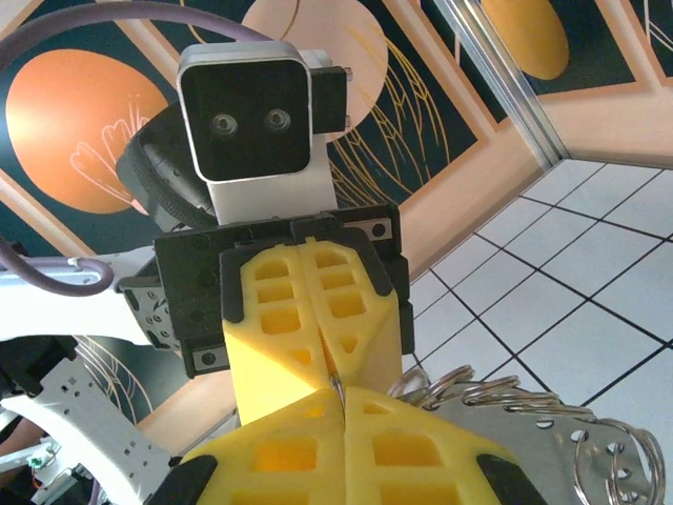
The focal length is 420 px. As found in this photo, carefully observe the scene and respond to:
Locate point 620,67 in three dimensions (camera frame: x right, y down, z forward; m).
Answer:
(0.349, -0.231, 0.503)

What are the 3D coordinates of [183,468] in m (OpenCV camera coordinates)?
(-0.023, 0.031, 0.061)

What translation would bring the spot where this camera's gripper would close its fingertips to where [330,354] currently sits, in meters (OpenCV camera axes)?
(-0.003, -0.010, 0.012)

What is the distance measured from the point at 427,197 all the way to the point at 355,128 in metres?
0.182

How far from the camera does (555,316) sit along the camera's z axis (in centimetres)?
46.2

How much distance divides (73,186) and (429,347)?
0.642 meters

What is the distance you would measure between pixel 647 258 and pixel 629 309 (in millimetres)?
73

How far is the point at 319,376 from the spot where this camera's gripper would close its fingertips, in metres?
0.011

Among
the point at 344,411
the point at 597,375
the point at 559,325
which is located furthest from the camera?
the point at 559,325

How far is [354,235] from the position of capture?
0.149 metres

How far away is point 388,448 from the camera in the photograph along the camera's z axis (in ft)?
0.234

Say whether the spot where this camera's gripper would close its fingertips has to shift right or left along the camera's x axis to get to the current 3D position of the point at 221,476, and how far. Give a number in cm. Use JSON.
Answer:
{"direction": "left", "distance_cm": 1.9}

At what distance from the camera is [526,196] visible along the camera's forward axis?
708 mm

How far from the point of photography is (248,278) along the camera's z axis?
0.130m

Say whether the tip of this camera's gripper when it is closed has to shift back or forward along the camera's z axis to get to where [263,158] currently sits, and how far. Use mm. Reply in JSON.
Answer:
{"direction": "forward", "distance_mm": 58}

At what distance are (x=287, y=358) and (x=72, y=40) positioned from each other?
75.9cm

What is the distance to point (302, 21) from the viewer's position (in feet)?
2.191

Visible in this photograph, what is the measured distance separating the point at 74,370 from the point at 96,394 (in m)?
0.037

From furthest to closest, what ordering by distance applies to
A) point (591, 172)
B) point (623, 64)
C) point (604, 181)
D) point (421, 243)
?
point (421, 243) → point (591, 172) → point (604, 181) → point (623, 64)

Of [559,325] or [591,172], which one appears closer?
[559,325]

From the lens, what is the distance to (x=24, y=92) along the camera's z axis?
65.2cm

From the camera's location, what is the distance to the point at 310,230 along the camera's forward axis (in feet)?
0.498

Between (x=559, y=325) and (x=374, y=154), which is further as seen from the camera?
(x=374, y=154)

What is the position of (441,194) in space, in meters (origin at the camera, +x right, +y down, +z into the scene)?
(0.196, -0.117, 0.774)

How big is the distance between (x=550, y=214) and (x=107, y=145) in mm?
718

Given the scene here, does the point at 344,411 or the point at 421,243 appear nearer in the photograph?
the point at 344,411

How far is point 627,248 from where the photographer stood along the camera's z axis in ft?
1.524
